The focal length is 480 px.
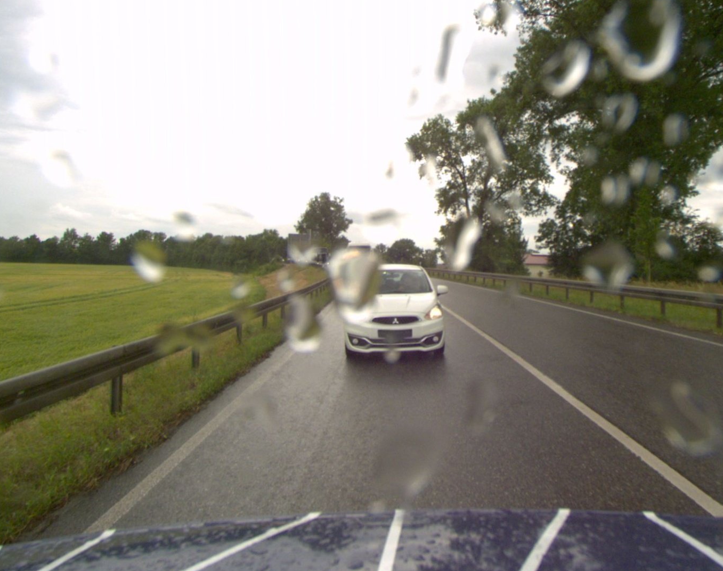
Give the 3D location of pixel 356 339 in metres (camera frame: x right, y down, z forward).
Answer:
(-0.01, 0.80, 7.36)

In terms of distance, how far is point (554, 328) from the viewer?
11.1m

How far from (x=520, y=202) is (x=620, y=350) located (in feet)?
177

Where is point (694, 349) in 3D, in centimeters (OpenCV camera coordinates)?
(579, 111, 793)

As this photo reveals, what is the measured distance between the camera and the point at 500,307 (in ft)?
52.4

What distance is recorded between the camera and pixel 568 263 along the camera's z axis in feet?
194

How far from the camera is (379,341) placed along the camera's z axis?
284 inches

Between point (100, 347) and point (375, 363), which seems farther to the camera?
point (100, 347)

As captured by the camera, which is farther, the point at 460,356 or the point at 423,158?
the point at 423,158

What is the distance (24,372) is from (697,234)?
5604 cm

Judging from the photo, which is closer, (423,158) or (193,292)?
(193,292)

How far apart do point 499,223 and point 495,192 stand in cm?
531

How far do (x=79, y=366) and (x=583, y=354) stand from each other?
11833 millimetres

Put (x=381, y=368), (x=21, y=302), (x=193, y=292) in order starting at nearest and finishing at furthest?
(x=381, y=368), (x=21, y=302), (x=193, y=292)

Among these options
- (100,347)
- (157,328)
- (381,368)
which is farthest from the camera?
(157,328)

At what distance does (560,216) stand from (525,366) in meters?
58.1

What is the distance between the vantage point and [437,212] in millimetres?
60091

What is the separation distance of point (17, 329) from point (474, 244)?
42067mm

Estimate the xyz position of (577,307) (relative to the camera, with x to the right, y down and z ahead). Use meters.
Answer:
(7.02, 0.71, 15.05)

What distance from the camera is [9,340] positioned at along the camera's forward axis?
19.3 meters

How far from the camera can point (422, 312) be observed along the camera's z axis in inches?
307

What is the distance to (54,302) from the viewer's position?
35.0 metres

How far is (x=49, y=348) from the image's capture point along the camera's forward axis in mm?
17319
